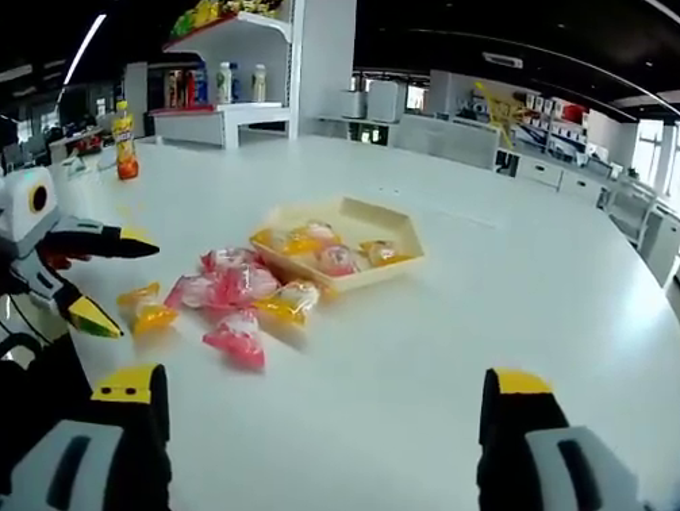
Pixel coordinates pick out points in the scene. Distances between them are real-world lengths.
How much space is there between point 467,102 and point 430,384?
696.2cm

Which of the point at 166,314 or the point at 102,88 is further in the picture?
the point at 102,88

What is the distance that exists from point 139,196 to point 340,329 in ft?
1.73

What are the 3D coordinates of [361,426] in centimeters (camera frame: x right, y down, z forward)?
(1.6, 11.5, 16.7)

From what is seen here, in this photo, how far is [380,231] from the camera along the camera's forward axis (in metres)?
0.40

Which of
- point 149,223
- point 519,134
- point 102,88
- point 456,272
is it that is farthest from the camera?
point 519,134

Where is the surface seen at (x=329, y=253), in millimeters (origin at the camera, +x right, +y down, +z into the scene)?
(-11, -2, 300)

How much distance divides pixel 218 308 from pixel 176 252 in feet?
0.51

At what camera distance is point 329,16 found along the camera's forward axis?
2356mm

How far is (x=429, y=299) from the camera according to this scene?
11.41 inches

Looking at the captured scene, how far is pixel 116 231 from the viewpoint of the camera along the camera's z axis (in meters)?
0.23

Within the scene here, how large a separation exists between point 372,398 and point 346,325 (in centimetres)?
7.8

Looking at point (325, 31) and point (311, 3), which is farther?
point (325, 31)

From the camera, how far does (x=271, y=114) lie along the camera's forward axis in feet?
3.35

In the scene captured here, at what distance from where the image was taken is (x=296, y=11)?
864mm

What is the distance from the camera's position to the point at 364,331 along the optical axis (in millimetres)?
247

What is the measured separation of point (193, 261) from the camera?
1.034 ft

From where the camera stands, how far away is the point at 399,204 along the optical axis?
52.8 cm

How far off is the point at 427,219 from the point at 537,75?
6693 millimetres

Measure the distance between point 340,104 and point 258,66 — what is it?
178.7 cm

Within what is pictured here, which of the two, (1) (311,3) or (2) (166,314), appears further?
(1) (311,3)

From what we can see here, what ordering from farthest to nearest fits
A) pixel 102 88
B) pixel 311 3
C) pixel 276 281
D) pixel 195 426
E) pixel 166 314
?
1. pixel 102 88
2. pixel 311 3
3. pixel 276 281
4. pixel 166 314
5. pixel 195 426

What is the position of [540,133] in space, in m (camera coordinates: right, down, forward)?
(5.048, -2.895, 5.319)
